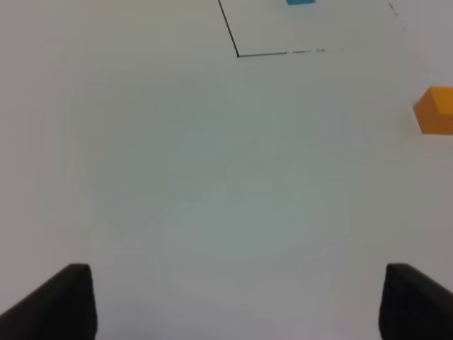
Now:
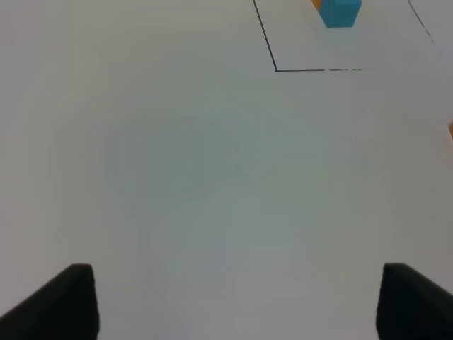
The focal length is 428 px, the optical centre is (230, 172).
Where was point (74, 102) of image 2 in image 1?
[23, 106]
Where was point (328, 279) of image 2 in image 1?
[300, 279]
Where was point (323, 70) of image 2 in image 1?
[287, 53]
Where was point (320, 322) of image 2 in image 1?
[294, 324]
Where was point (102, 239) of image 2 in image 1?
[67, 258]
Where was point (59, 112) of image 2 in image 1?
[7, 119]
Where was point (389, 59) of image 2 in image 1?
[353, 36]
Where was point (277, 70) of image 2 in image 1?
[239, 55]
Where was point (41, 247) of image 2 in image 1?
[2, 274]
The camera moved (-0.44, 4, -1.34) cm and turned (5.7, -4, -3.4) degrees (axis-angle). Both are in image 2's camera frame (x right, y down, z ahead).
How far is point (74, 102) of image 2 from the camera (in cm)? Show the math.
Same point in image 1: (23, 106)
Lens distortion: small
With the camera's turn undone = (23, 106) rotated by (-5.7, 4, 3.4) degrees = (64, 140)
Parallax in y = 140 - 102 = 38 px
Pixels from centre = 140 - 172 = -32 px
Depth = (focal length × move down - pixels from centre × move ahead) / parallax = (428 × 4 - (-32) × (-1.34)) / 38 = (1712 - 42.88) / 38 = 1669.12 / 38 = 43.9 cm
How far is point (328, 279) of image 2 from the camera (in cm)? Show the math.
Same point in image 1: (300, 279)
Lens distortion: small
With the camera's turn undone = (300, 279) rotated by (-5.7, 4, 3.4) degrees = (326, 333)
Parallax in y = 333 - 279 = 54 px
Pixels from centre = 333 - 172 = 161 px
Depth = (focal length × move down - pixels from centre × move ahead) / parallax = (428 × 4 - 161 × (-1.34)) / 54 = (1712 - (-215.74)) / 54 = 1927.74 / 54 = 35.7 cm
